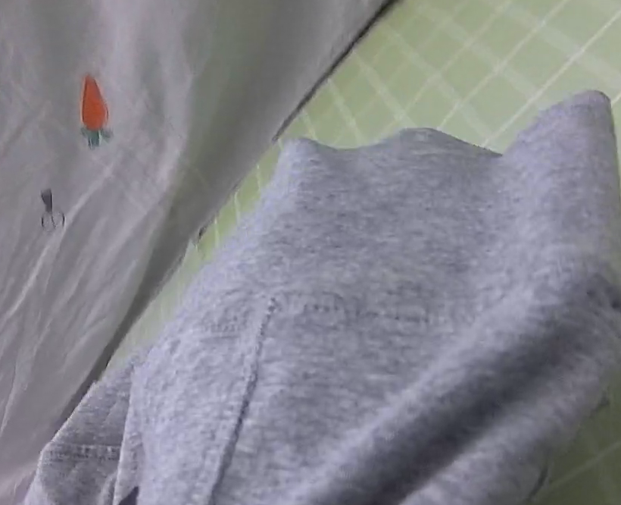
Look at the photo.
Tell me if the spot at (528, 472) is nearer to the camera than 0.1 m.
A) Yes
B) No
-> A
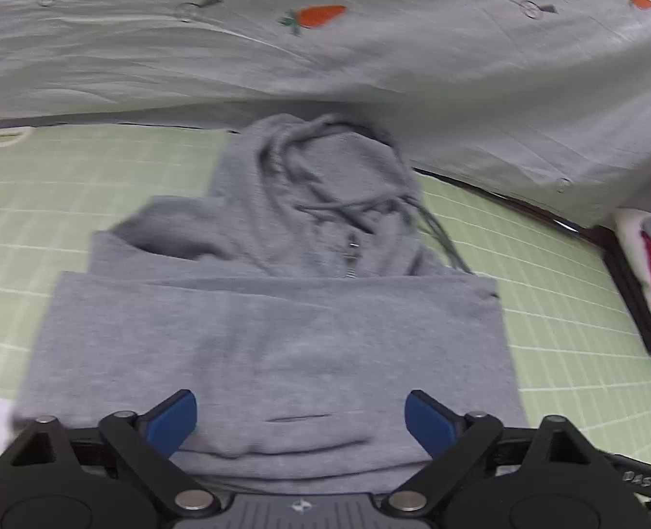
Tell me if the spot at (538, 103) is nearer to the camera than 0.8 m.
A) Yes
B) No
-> A
